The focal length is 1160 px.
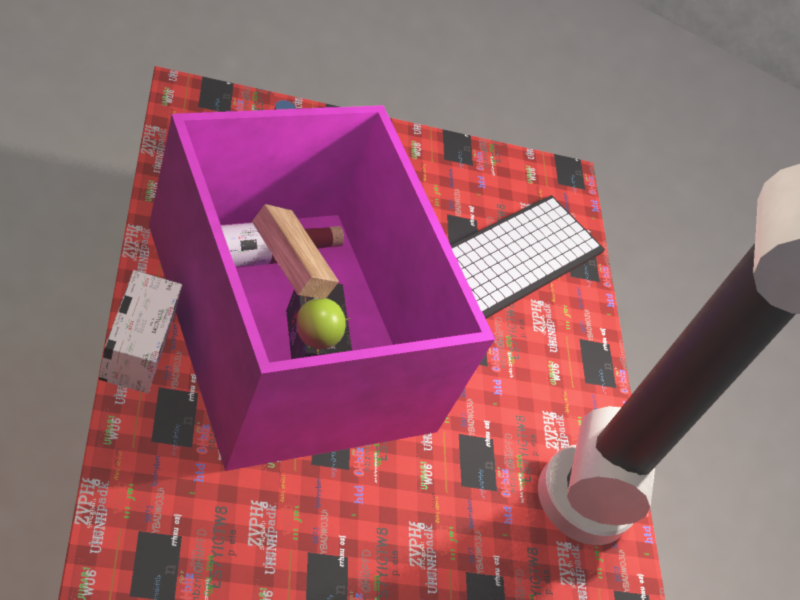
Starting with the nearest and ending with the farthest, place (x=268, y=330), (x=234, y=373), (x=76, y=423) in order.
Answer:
(x=234, y=373)
(x=268, y=330)
(x=76, y=423)

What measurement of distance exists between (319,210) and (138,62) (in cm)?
150.0

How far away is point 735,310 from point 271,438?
567 millimetres

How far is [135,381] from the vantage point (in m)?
1.456

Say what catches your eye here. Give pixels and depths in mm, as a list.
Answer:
- block [295, 252]: 1455 mm

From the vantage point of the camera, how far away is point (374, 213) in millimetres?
1643

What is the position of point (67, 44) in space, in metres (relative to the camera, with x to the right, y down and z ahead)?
(-0.858, -0.660, 2.995)

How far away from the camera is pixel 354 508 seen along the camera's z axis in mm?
1462

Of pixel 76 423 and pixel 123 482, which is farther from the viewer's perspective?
pixel 76 423

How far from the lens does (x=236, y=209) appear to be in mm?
1660

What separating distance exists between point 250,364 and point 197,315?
19.5 centimetres

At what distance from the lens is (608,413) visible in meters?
1.503

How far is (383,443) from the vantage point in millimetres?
1535

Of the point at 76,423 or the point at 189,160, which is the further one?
the point at 76,423

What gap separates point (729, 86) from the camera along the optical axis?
3.791 metres

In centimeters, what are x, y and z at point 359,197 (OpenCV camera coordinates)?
(-5.9, -14.9, 168.2)

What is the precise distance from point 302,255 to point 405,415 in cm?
24.5

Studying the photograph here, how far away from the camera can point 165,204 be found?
5.083 feet
